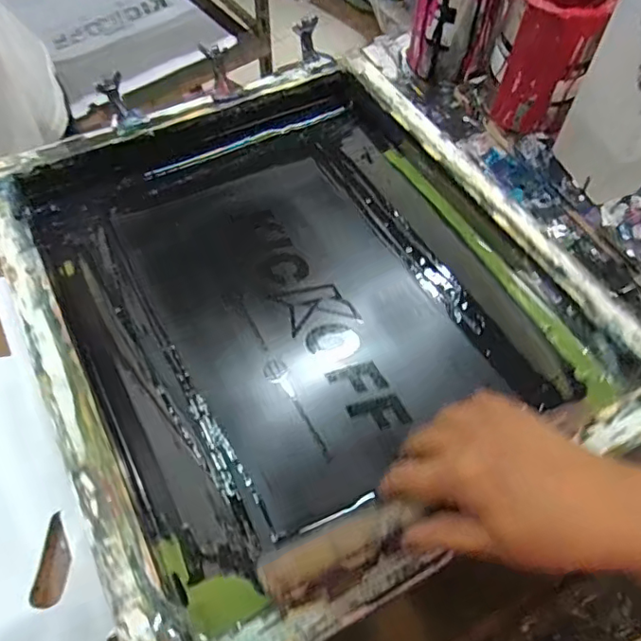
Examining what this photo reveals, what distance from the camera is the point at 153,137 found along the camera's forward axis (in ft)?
2.12

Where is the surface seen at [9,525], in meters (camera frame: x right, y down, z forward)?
(-0.242, 0.161, 0.445)

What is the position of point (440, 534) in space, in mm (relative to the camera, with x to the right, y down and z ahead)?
(69, 123, 311)

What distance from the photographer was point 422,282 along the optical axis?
55.0 cm

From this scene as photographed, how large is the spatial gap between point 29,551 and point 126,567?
11.5cm

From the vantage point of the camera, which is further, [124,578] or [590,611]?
[590,611]

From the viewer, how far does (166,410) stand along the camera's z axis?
0.48m

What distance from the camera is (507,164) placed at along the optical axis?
0.67 meters

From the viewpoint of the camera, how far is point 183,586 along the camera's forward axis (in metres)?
0.40

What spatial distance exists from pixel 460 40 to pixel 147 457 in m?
0.61

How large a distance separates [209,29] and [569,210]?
1.09 meters

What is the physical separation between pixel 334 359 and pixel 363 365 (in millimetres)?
26

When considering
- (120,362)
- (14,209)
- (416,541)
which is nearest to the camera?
(416,541)

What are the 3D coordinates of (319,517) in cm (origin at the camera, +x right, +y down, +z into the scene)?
(0.0, 15.0, 42.0)

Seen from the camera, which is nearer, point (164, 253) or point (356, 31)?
point (164, 253)

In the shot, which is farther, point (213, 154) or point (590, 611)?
point (213, 154)

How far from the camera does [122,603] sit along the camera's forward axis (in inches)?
14.11

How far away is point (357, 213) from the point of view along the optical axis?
1.997ft

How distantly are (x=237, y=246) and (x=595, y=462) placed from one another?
40.2 cm

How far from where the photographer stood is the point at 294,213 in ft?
2.00

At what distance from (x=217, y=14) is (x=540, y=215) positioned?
112.4 cm

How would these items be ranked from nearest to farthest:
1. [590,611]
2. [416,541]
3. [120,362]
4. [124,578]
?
[416,541] < [124,578] < [590,611] < [120,362]

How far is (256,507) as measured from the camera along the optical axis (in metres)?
0.43
